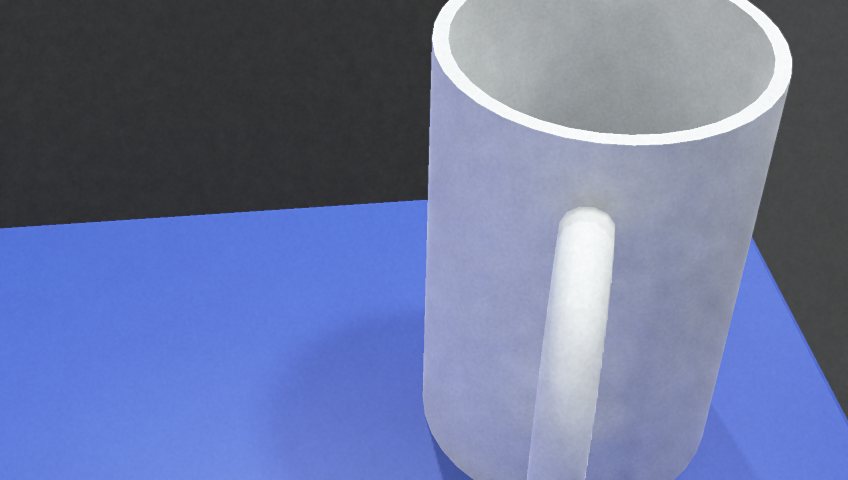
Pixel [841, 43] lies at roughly 1841 mm from the camera.
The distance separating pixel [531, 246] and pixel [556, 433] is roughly 38 mm.
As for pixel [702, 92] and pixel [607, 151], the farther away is pixel [702, 92].
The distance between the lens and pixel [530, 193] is 217 mm.
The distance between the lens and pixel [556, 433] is 201 mm.
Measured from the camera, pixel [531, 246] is 225 mm away.
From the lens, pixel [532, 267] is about 228 mm away.
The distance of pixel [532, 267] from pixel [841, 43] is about 1747 mm.
